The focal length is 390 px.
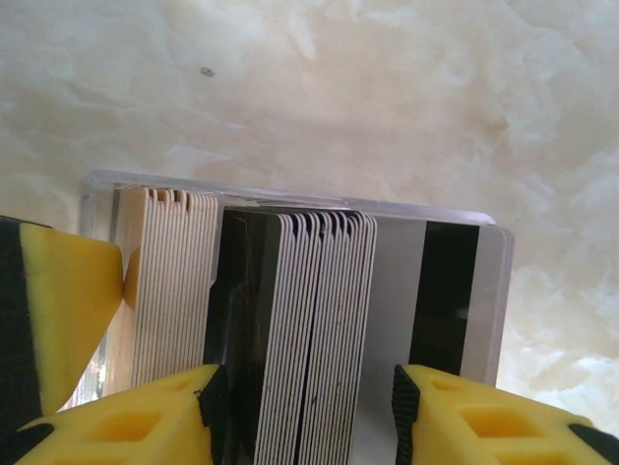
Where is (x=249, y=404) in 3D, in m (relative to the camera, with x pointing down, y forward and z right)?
(0.038, 0.084, -0.013)

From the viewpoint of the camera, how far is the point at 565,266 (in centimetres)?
17.0

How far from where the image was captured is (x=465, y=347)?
0.091 metres

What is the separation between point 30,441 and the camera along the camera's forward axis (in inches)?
2.36

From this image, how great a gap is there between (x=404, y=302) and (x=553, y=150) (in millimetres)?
121

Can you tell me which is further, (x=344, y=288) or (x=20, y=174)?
(x=20, y=174)

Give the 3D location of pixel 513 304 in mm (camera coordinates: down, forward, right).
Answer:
(31, 167, 89)

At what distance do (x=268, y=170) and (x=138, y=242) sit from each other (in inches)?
2.68

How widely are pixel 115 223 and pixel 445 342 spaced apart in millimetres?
116

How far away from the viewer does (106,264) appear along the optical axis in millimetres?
91

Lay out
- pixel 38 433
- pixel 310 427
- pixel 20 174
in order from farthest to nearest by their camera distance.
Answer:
pixel 20 174, pixel 310 427, pixel 38 433

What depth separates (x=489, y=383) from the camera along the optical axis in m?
0.090

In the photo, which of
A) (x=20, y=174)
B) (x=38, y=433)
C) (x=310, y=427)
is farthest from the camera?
(x=20, y=174)

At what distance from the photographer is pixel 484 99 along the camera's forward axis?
0.526 feet

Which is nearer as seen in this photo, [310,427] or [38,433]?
[38,433]

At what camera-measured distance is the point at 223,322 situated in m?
0.095

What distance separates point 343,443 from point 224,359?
0.034 metres

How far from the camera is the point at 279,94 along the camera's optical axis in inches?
5.77

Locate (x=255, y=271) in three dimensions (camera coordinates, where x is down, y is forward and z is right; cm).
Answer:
(0.9, 8.7, -1.2)

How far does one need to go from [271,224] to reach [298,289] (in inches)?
0.58

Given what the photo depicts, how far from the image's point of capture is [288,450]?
0.082 meters

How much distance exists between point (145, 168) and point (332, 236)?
9.0cm
